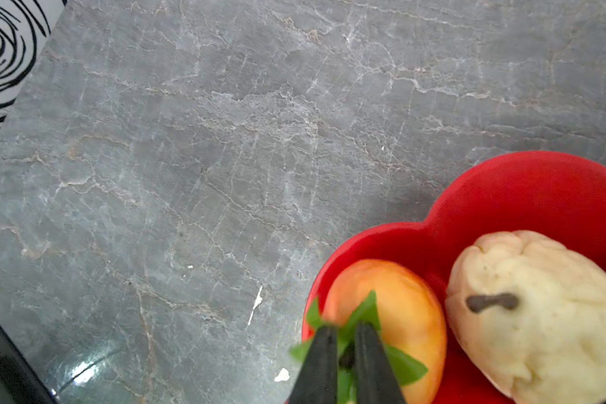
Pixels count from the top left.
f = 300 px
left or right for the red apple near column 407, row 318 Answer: right
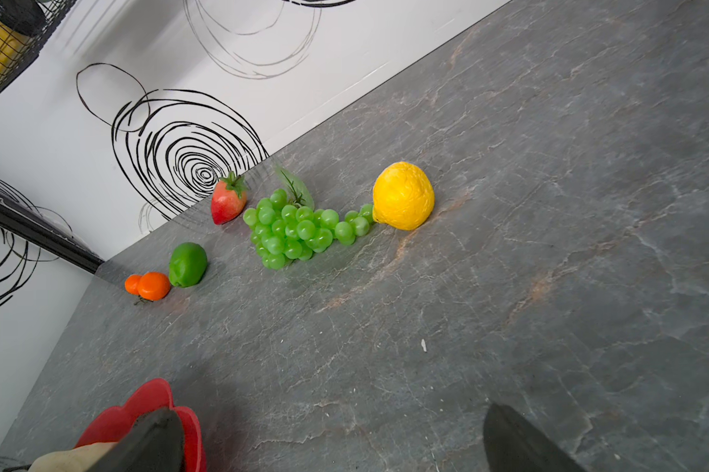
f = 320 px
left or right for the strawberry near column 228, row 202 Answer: left
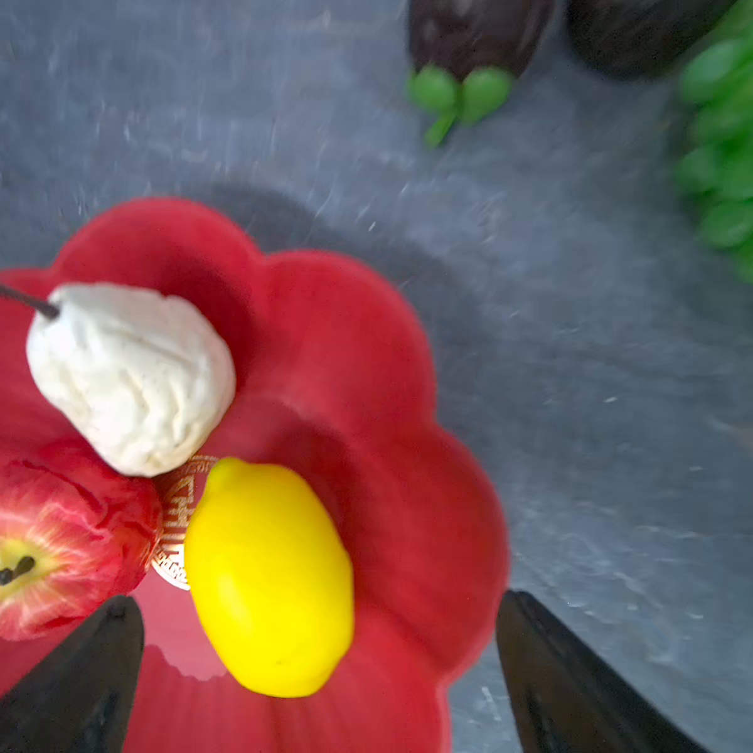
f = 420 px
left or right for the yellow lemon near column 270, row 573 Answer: left
